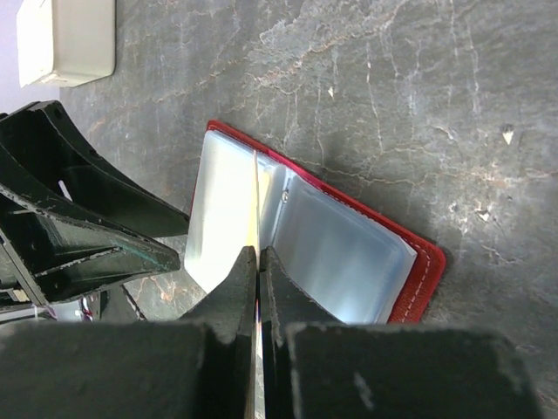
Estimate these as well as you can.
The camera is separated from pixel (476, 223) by 118 mm.
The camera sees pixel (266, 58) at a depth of 191 mm.
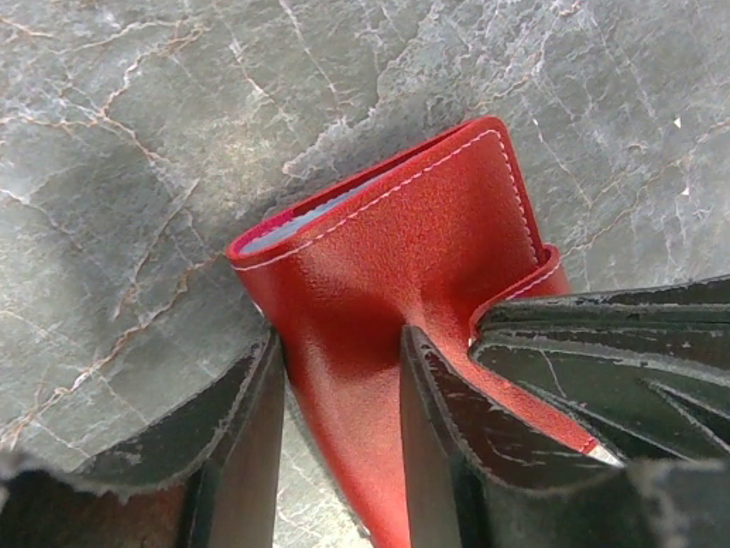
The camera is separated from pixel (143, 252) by 134 mm.
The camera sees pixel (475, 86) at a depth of 161 mm.
